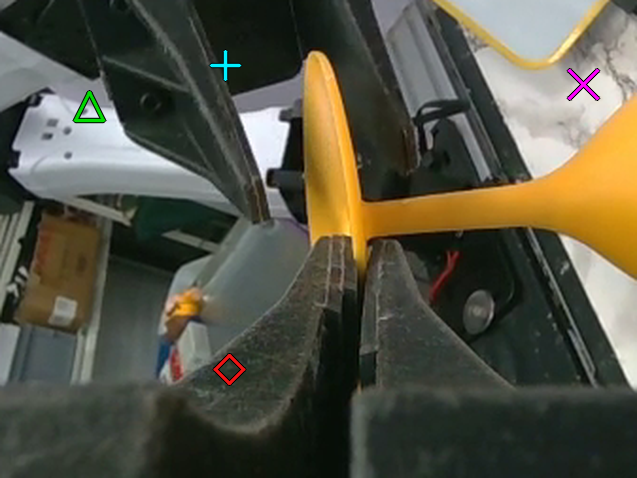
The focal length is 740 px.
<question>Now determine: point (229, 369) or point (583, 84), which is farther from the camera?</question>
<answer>point (583, 84)</answer>
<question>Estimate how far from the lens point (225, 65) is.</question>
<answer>about 22.9 cm</answer>
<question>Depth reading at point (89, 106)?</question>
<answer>about 52.0 cm</answer>
